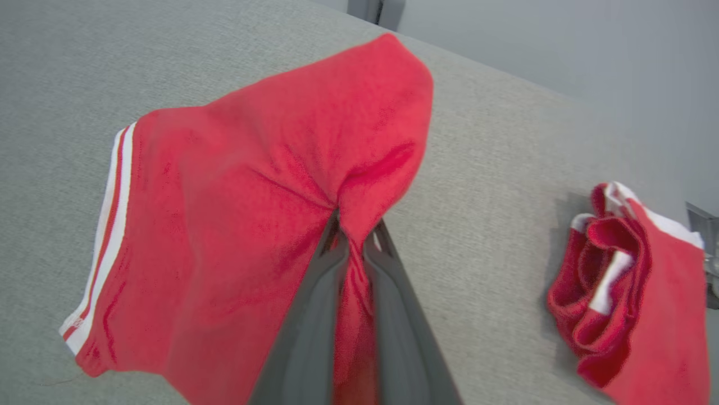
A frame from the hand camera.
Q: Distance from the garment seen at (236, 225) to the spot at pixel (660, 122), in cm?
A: Approx. 78.1 cm.
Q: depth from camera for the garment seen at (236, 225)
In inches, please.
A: Approx. 5.1 in.
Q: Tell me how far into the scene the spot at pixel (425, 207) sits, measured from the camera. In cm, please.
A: Approx. 21.7 cm.
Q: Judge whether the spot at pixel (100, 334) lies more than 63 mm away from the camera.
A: Yes.
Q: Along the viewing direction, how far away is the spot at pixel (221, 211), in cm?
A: Approx. 13.3 cm.
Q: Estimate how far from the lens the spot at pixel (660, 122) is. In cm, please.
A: Approx. 51.2 cm.
